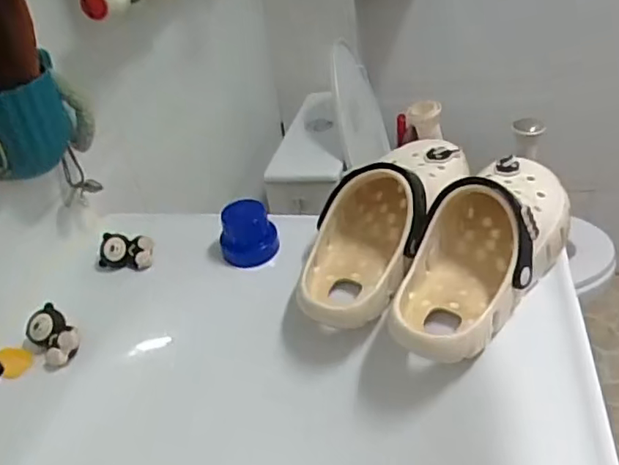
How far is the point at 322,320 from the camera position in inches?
20.44

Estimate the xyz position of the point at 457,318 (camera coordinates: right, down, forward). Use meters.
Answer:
(0.127, 0.074, 0.503)

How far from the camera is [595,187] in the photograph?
62.42 inches

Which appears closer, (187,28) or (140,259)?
(140,259)

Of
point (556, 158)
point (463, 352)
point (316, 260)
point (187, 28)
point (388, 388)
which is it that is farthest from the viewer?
point (556, 158)

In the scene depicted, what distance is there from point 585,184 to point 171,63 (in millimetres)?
1145

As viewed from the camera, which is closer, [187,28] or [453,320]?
[453,320]

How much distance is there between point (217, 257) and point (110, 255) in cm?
11.2

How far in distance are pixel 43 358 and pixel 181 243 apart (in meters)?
0.193

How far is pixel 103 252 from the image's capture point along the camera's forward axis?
2.039 feet

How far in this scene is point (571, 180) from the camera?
62.00 inches

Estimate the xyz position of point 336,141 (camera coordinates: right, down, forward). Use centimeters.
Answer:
(5.6, -18.8, 120.2)

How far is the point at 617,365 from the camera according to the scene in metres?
1.495

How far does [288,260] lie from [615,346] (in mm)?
1263

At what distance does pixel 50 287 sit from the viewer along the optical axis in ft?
1.971

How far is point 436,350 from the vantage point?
465 millimetres

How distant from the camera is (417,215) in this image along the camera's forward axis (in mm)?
528

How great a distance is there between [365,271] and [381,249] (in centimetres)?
4.1

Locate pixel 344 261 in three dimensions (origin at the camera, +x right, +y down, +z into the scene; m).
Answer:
(0.035, 0.029, 0.580)

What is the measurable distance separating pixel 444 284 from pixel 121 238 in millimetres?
337

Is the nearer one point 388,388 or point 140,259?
point 388,388

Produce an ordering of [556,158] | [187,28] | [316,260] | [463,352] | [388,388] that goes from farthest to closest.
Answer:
[556,158] → [187,28] → [316,260] → [388,388] → [463,352]

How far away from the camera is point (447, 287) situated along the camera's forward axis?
0.524 m
